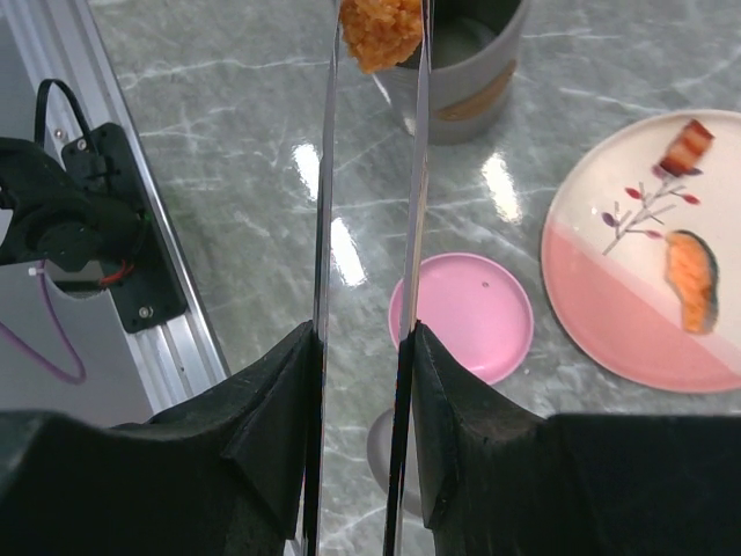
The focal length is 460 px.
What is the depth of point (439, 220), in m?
0.387
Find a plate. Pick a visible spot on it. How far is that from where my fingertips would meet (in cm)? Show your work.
Where the fingertips would meet: at (362, 332), depth ≈ 14.9 cm
Plate: at (603, 255), depth ≈ 35.4 cm
Ahead = object depth - fingertip depth = 35.4 - 14.9 = 20.5 cm
Right of the fingertips ≈ 18.1 cm
Down from the fingertips ≈ -3.4 cm
Straight-line distance = √(ahead² + right² + down²) = √(20.5² + 18.1² + (-3.4)²) = 27.6 cm
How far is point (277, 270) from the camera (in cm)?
41.9
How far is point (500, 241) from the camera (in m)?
0.377
